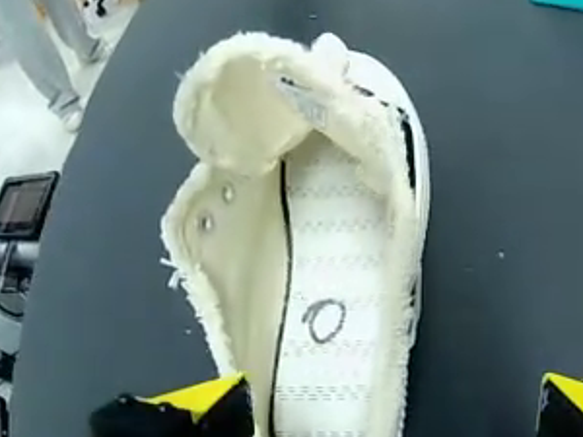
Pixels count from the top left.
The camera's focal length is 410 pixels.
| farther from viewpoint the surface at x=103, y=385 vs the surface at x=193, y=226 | The surface at x=103, y=385. |
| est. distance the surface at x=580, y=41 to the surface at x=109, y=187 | 43.4 centimetres. |
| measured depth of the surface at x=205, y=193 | 16.6 centimetres. |
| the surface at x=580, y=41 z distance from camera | 28.3 centimetres. |
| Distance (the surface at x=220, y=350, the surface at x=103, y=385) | 13.3 centimetres. |
